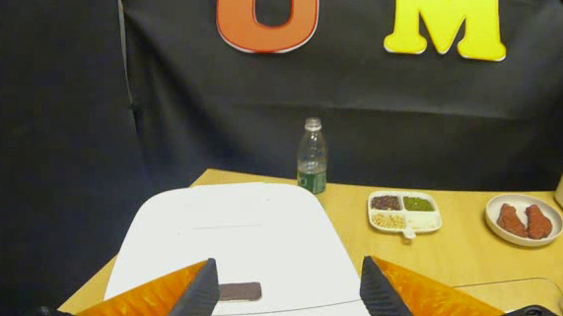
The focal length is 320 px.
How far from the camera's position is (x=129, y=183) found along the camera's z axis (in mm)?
872

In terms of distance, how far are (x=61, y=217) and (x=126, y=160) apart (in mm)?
277

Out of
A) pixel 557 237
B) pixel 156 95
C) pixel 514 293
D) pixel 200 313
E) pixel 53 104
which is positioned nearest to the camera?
pixel 200 313

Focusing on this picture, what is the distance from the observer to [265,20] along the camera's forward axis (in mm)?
712

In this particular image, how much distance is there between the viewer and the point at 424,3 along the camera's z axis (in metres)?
0.614

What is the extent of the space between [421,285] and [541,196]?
754 millimetres

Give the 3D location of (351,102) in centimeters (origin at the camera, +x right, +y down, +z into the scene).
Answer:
(17.3, -15.4, 75.5)

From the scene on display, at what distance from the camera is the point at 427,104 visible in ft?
2.362

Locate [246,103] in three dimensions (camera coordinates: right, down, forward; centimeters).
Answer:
(-9.0, -15.7, 79.5)

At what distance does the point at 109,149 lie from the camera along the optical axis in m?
0.791

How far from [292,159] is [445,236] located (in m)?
0.454

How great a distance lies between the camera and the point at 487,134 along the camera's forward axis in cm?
71.7

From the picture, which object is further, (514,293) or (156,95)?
(156,95)

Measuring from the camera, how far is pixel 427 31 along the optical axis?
64.4cm

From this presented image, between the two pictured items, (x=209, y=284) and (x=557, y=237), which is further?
(x=557, y=237)

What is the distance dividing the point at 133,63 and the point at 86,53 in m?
0.154

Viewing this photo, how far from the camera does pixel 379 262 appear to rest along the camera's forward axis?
0.451 ft
